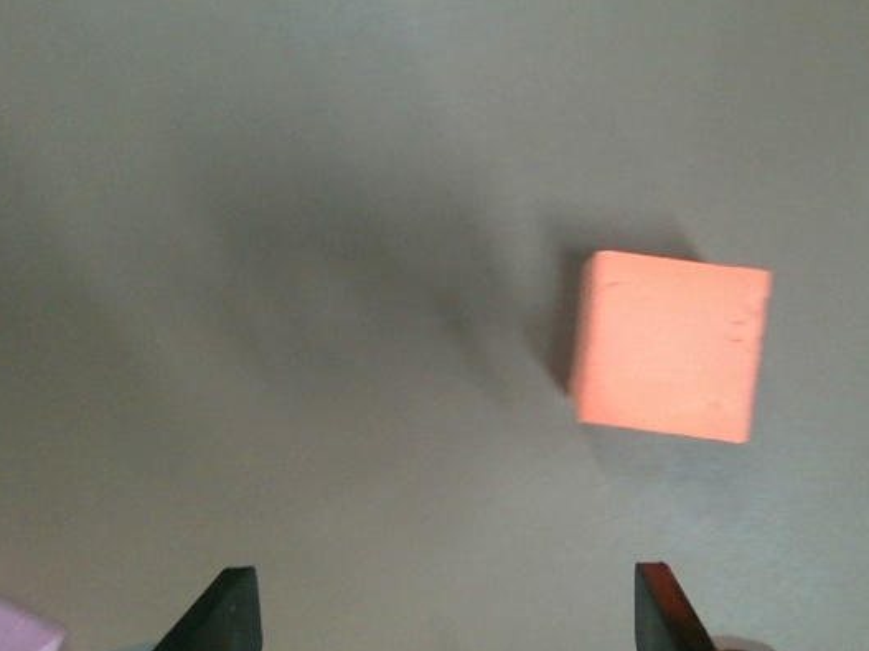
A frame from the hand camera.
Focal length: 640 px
[request] Which direction, right or left, in the image should the orange block at (x=668, y=346) be carried to place it onto the purple block at (x=9, y=648)?
[reply] Left
[request] To pan the camera from the orange block at (x=668, y=346) toward the purple block at (x=9, y=648), which way should it turn, left or right?
[reply] Left
[request] A graduated filter darkens the photo progressively toward its top edge. Which of the purple block at (x=9, y=648) or the orange block at (x=668, y=346) gets darkened more?
[reply] The orange block
[request] For a loop over y counting down from height-1 in top-left-origin pixel coordinates, which is reached first, the purple block at (x=9, y=648) or the orange block at (x=668, y=346)?
[reply] The purple block
